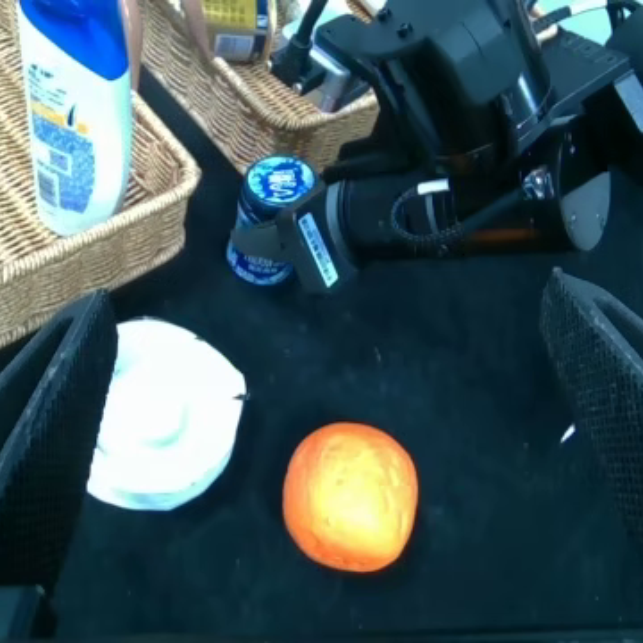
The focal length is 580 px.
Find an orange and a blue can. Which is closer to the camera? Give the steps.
Orange: pixel (350, 479), depth ≈ 28.3 cm
Blue can: pixel (279, 177), depth ≈ 35.8 cm
Depths: 28.3 < 35.8
Answer: orange
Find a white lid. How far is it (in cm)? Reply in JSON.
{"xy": [168, 431], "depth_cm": 31.8}
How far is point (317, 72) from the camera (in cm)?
26.8
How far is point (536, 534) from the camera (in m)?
0.36
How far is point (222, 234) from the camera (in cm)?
42.9
